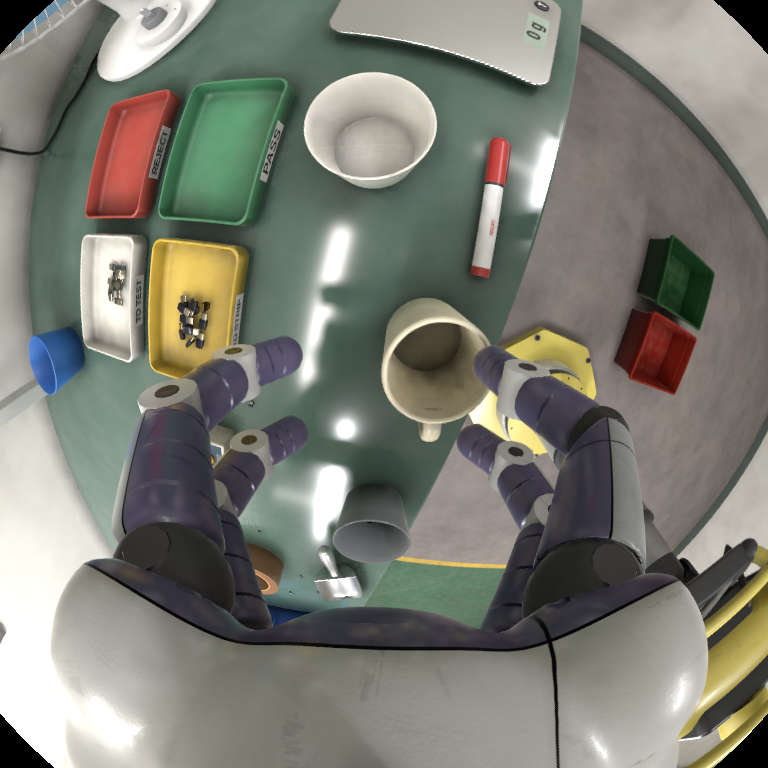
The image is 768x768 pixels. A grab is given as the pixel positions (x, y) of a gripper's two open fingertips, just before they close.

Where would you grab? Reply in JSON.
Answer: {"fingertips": [[468, 200], [507, 211]]}

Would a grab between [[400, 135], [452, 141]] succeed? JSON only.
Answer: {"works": true}

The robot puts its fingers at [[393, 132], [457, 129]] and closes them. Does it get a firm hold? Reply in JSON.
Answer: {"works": true}

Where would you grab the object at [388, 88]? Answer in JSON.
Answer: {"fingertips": [[363, 70], [367, 121]]}

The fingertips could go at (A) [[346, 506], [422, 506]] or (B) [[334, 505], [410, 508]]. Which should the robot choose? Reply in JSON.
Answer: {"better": "B", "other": "finger_hits_object"}

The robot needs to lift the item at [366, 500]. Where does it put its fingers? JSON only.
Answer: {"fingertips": [[333, 505], [409, 506]]}

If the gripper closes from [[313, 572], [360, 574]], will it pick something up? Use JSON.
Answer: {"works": true}

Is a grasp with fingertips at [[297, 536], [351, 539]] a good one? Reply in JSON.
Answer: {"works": false, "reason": "off_balance"}

